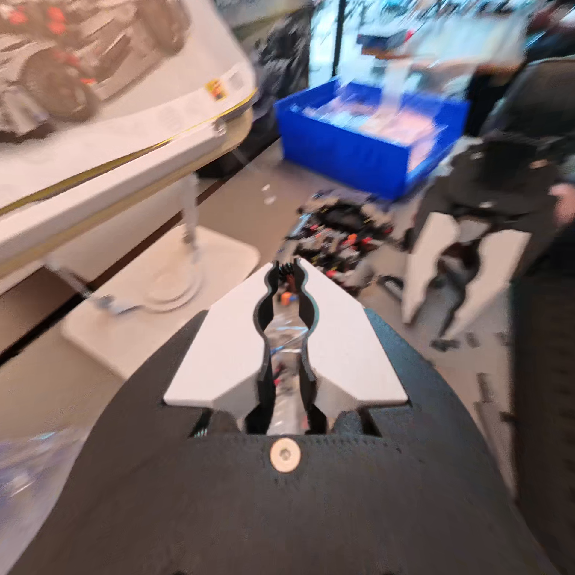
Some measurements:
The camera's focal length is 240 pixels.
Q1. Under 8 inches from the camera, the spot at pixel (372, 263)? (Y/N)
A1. N

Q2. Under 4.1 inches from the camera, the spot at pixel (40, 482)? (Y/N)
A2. N

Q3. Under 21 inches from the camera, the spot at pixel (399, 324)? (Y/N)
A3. Y

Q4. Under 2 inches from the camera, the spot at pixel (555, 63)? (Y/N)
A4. N

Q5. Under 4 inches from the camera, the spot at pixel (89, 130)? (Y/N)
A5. N

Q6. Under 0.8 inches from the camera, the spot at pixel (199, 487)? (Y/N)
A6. N

